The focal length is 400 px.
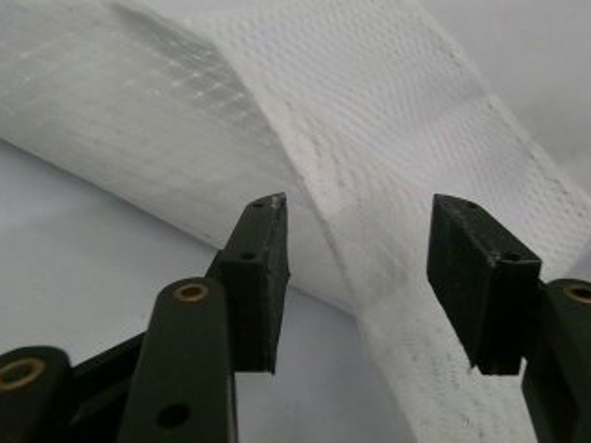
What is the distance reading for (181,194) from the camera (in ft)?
0.458

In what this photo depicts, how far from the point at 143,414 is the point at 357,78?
19.8cm

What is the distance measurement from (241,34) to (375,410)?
178 mm

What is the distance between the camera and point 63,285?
129 mm

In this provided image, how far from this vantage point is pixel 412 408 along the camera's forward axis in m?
0.144

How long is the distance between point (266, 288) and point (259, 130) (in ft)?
0.241

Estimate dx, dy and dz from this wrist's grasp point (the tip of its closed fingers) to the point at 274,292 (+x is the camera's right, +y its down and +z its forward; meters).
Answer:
(-0.021, 0.008, -0.028)

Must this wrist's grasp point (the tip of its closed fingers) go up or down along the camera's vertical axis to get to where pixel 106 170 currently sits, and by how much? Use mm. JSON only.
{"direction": "up", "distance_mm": 24}

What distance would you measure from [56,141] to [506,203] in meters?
0.211

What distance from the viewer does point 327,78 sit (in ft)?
0.672

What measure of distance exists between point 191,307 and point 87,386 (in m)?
0.020

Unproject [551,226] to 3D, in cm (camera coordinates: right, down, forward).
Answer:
(14.6, 0.3, 21.9)

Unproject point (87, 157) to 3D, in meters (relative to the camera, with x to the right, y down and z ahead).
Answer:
(-0.071, -0.022, 0.140)

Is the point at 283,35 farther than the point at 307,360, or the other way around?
the point at 283,35

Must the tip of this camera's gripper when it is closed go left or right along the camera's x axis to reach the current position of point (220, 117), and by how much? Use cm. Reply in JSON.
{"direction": "left", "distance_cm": 4.2}

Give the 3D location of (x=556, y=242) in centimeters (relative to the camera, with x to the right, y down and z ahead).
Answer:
(14.7, 1.2, 21.6)

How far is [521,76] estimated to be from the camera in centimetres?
27.3

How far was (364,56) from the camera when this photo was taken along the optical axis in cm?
22.2

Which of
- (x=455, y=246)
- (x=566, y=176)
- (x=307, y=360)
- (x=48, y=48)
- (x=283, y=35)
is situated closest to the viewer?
(x=455, y=246)

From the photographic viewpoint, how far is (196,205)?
0.451ft

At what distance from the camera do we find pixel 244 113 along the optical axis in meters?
0.135

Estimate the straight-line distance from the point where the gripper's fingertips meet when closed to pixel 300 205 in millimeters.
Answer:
38

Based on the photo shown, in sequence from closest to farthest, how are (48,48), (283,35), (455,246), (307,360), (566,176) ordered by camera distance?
1. (455,246)
2. (48,48)
3. (307,360)
4. (283,35)
5. (566,176)

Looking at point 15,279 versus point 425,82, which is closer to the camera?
point 15,279

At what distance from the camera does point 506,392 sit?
0.158m

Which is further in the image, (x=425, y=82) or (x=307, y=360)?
(x=425, y=82)

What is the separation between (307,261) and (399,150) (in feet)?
0.289
